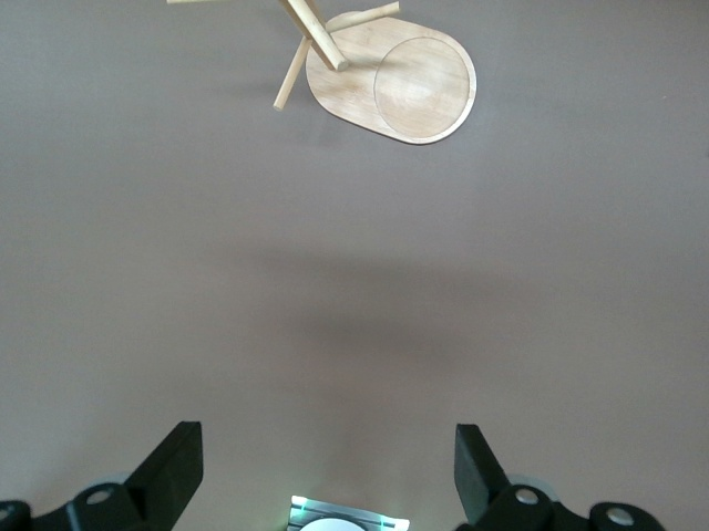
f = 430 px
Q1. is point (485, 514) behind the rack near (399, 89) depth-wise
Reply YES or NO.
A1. NO.

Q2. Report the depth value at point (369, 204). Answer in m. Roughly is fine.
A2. 0.59 m.

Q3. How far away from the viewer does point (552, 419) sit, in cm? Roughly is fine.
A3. 63 cm.

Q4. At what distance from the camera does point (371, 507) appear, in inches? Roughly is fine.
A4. 28 in.

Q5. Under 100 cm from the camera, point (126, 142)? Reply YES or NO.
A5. YES.

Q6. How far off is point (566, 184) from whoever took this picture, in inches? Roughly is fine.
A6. 22 in.

